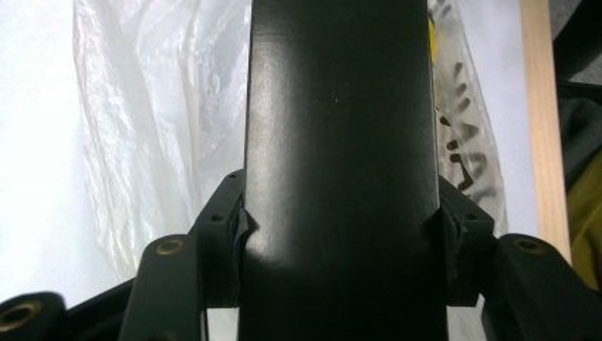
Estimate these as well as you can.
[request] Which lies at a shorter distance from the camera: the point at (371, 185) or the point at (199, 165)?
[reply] the point at (371, 185)
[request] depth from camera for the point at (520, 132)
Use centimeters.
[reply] approximately 20.9 cm
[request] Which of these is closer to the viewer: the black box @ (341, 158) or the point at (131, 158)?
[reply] the black box @ (341, 158)
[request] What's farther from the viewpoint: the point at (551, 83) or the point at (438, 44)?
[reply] the point at (551, 83)
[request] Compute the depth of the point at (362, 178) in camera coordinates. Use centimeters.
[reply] approximately 8.1 cm
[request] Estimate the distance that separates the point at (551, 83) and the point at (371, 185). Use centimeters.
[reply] approximately 23.3 cm
